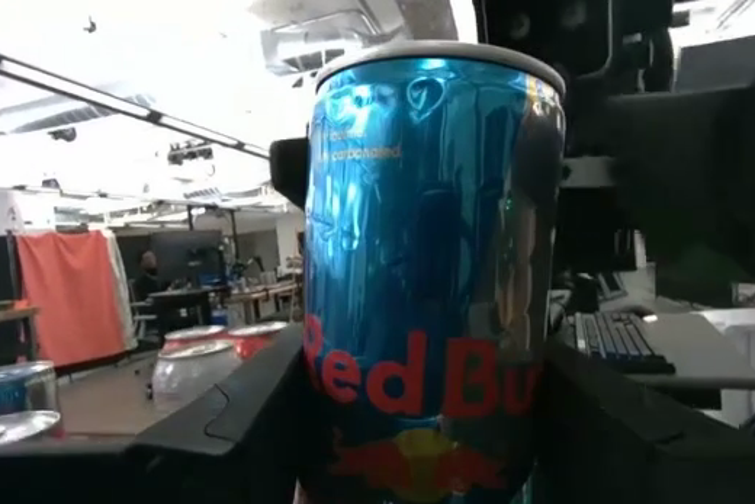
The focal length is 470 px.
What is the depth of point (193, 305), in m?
4.051
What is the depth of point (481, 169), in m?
0.074
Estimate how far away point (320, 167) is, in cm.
8.4
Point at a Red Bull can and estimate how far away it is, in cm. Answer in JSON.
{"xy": [433, 276], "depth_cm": 7.5}
